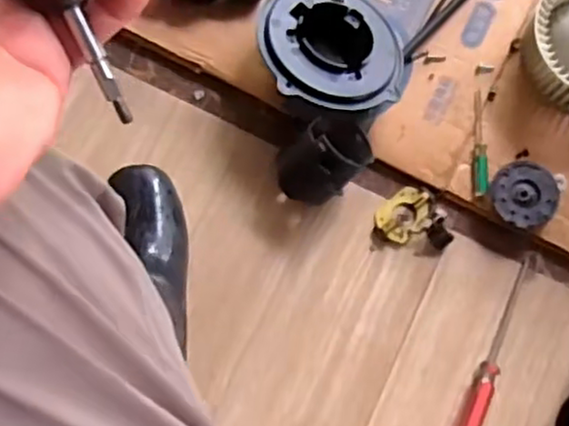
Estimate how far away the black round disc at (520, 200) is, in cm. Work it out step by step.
Edges: (487, 193), (561, 193)
Real size ~ 7.8 cm
Size in the image = 561 - 487 = 74 px
Focal length ~ 700 px
Depth = focal length * real size / size in the image = 700 * 7.8 / 74 = 73.8 cm
